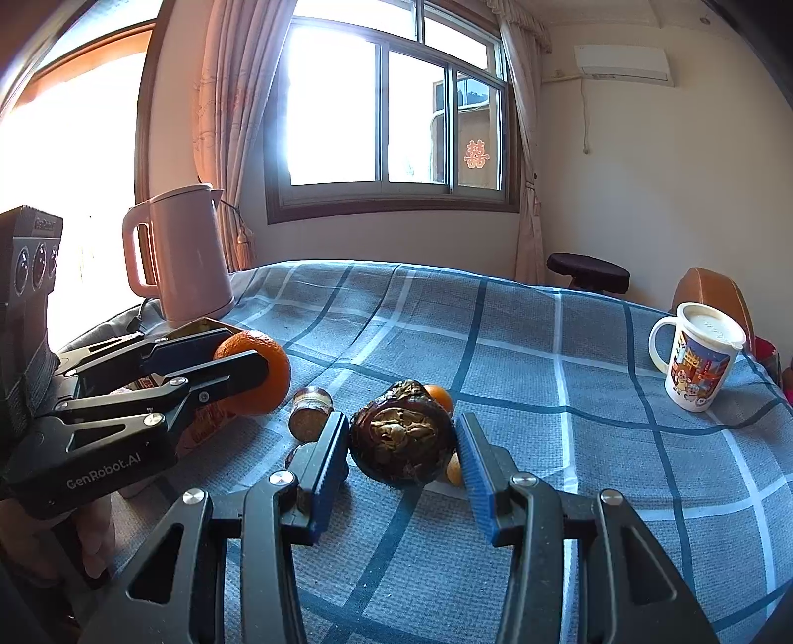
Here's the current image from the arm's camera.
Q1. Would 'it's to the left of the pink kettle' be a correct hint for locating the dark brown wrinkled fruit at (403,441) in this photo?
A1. no

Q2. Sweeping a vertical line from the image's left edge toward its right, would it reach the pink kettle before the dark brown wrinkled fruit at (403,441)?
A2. yes

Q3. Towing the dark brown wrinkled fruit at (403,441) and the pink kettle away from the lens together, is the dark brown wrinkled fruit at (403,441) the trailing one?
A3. yes

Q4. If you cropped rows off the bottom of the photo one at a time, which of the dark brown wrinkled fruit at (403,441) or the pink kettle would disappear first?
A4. the dark brown wrinkled fruit

